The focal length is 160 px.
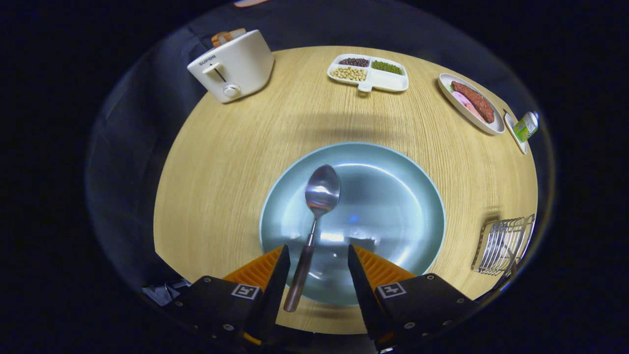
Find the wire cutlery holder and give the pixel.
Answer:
(503, 243)

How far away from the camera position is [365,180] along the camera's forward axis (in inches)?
7.52

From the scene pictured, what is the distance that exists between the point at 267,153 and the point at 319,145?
80 millimetres

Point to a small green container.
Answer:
[526, 125]

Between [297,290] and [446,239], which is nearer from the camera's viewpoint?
[297,290]

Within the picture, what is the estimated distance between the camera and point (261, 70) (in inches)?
9.28

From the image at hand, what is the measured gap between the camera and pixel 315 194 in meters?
0.190

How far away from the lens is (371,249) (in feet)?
0.562

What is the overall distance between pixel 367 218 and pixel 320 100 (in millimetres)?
235

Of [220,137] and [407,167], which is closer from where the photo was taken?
[407,167]

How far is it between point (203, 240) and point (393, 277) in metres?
0.292

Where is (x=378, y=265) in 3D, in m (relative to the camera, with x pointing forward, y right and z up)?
(0.101, 0.045, -0.071)

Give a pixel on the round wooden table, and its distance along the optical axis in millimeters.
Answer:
(231,152), 249 millimeters

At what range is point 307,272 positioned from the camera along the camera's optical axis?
0.465ft

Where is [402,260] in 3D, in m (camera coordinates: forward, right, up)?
(0.158, 0.104, -0.109)

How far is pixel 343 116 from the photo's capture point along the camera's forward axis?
0.233 meters

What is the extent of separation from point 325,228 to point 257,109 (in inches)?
10.76

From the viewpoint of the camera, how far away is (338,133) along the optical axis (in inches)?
8.90

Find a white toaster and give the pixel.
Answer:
(233, 66)

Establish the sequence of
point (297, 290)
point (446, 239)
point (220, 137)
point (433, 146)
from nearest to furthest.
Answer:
point (297, 290) → point (446, 239) → point (433, 146) → point (220, 137)

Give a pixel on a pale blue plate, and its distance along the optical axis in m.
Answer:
(393, 196), 0.181 m

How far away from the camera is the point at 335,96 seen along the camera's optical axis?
0.816ft
